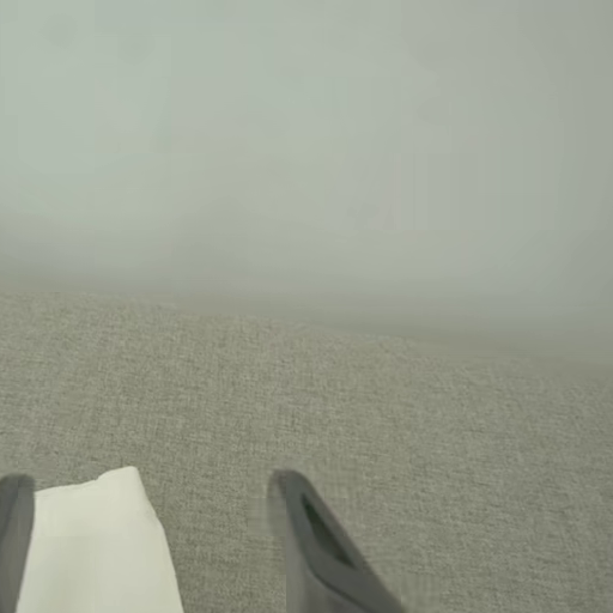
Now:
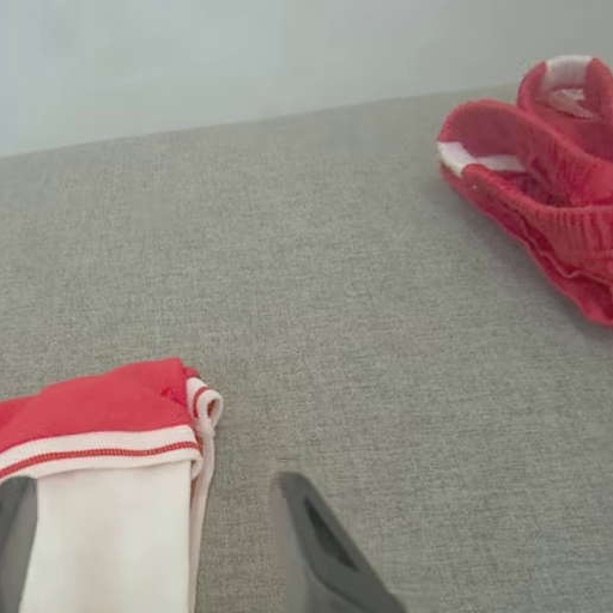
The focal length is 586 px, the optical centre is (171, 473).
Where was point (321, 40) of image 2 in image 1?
[553, 184]
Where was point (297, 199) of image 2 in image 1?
out of view
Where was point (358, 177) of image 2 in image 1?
out of view
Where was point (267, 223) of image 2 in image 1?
out of view
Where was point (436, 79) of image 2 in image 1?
out of view
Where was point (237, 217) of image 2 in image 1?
out of view
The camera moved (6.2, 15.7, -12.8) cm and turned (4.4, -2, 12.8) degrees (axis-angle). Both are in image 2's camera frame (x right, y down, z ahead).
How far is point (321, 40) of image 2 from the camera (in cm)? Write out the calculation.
Same point in image 1: (553, 184)
Lens distortion: too large to triangulate
Depth by eye: about 43.9 cm
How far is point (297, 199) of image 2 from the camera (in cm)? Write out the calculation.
Same point in image 1: out of view, so can't triangulate
Depth by eye: about 27.4 cm
